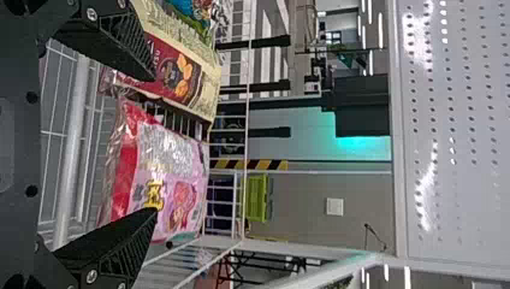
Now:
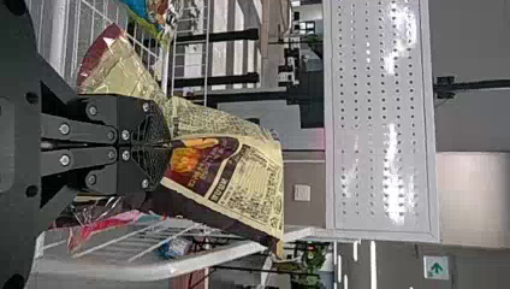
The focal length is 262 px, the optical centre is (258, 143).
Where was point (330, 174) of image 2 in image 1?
[400, 188]
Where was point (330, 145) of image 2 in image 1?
[399, 153]
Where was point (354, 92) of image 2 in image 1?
[429, 89]
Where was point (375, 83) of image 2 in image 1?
[459, 79]
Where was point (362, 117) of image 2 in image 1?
[441, 119]
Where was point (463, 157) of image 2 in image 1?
out of view
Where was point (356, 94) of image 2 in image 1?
[432, 91]
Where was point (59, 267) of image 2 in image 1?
out of view
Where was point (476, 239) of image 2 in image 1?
out of view
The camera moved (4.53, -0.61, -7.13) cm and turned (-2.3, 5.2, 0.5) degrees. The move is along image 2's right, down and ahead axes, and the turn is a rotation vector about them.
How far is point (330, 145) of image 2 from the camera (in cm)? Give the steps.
Match in image 1: (399, 153)
Lens distortion: small
With the camera's turn undone = (399, 153) rotated by (2.3, -5.2, -0.5) degrees = (370, 141)
Shift in x = 370 - 330 = 40 px
Pixels from centre = 370 - 258 = 112 px
Depth = (focal length × move right - pixels from centre × move ahead) / shift = (262 × 4.53 - 112 × (-7.13)) / 40 = (1186.86 - (-798.56)) / 40 = 1985.42 / 40 = 49.6 cm
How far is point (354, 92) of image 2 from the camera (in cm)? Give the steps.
Match in image 1: (429, 89)
Lens distortion: small
With the camera's turn undone = (429, 89) rotated by (2.3, -5.2, -0.5) degrees = (398, 80)
Shift in x = 398 - 354 = 44 px
Pixels from centre = 398 - 258 = 140 px
Depth = (focal length × move right - pixels from centre × move ahead) / shift = (262 × 4.53 - 140 × (-7.13)) / 44 = (1186.86 - (-998.2)) / 44 = 2185.06 / 44 = 49.7 cm
